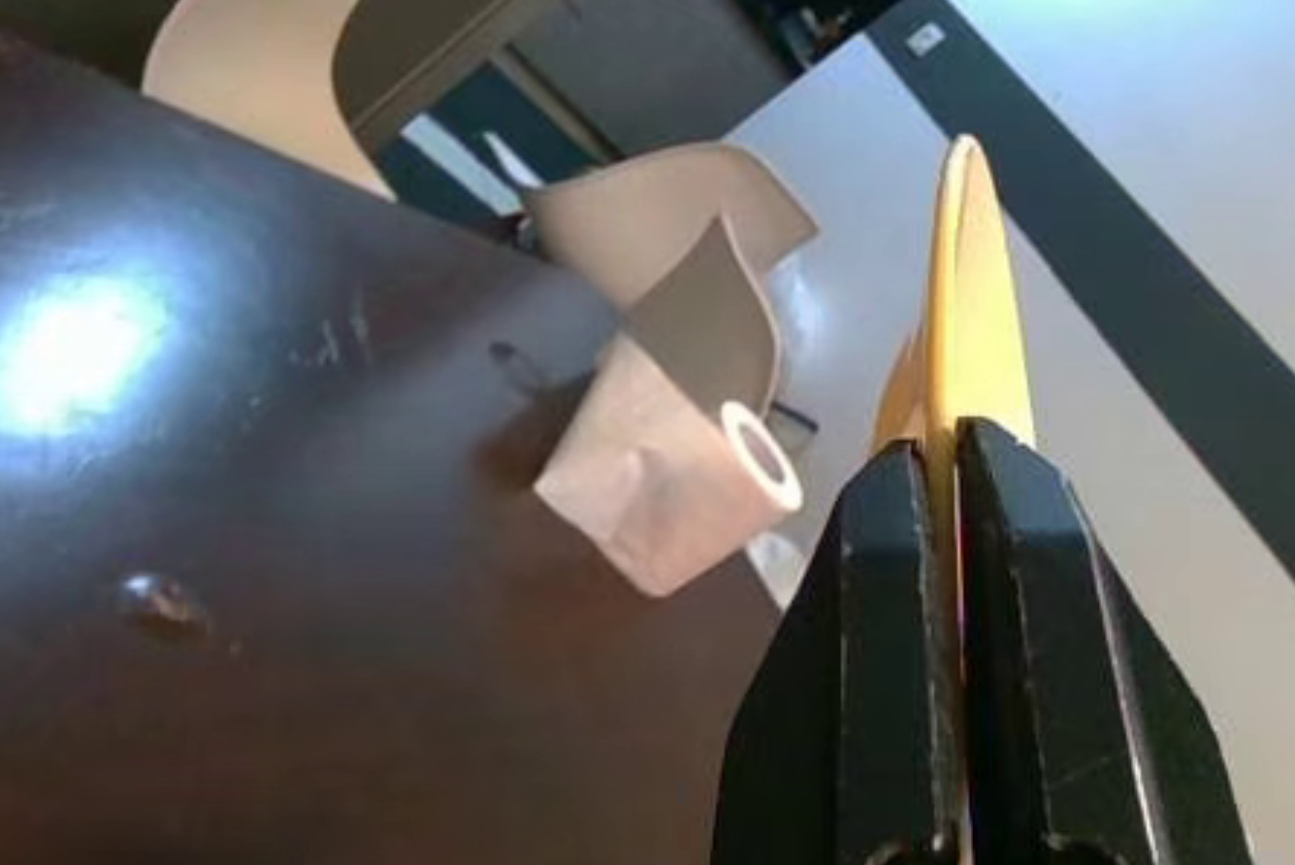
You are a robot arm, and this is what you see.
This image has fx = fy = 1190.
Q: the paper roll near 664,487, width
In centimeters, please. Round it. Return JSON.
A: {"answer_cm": 12}
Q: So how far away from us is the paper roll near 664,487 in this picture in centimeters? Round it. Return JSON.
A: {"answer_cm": 63}
